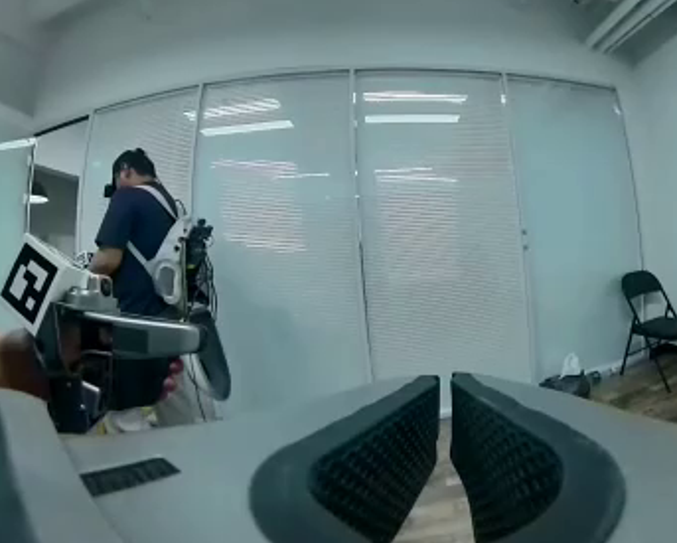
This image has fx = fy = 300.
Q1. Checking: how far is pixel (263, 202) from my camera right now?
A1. Approximately 77.3 inches

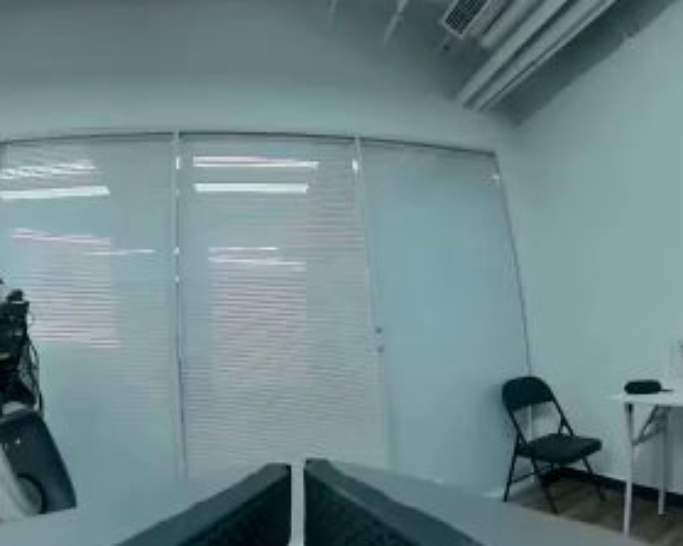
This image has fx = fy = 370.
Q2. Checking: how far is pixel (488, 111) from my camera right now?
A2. Approximately 107.4 inches

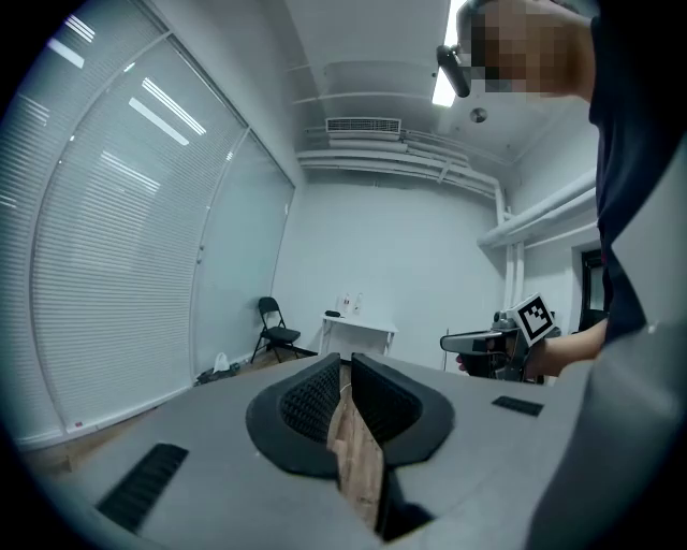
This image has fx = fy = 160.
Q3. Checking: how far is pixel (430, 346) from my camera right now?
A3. Approximately 76.4 inches

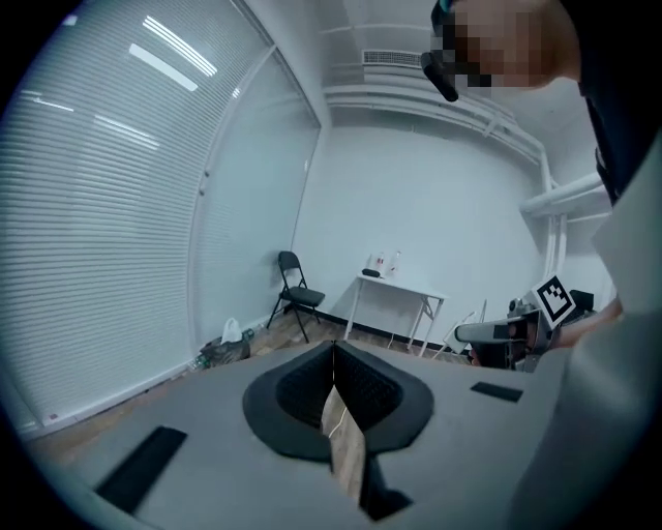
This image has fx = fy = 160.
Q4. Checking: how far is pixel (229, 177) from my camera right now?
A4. Approximately 32.0 inches

